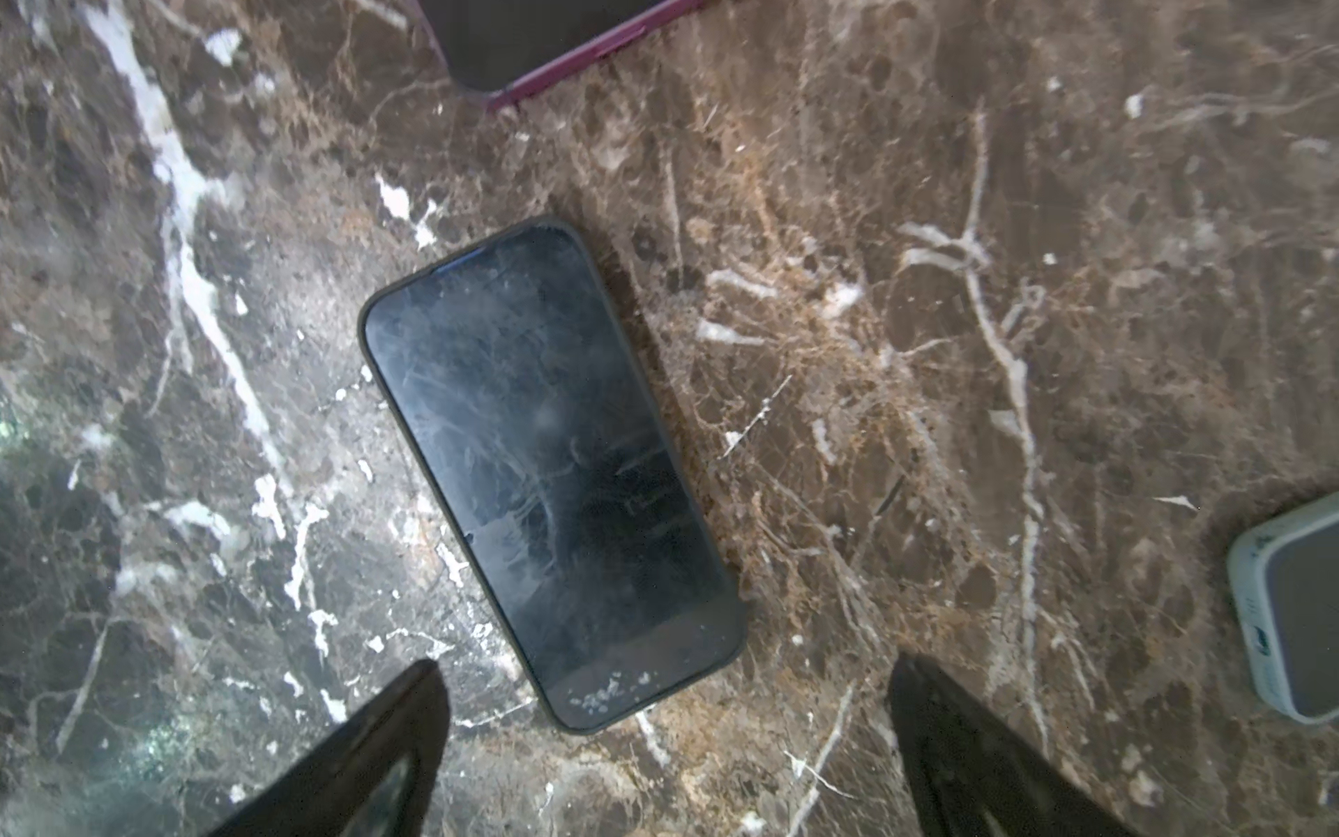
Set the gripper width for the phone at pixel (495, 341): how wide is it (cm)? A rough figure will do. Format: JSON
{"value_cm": 7}

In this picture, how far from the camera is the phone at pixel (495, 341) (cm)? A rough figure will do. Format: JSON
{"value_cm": 15}

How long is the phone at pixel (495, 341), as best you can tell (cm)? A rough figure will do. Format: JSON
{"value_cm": 15}

